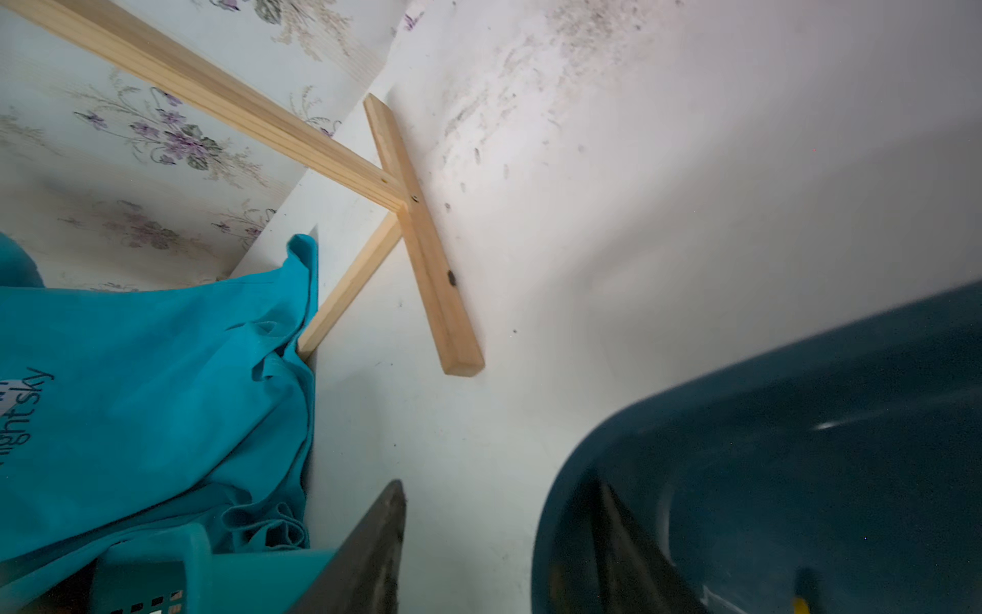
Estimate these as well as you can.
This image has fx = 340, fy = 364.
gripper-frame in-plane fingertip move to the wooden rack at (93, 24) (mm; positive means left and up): (155, 118)
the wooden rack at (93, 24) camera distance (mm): 132
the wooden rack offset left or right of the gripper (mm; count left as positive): 155
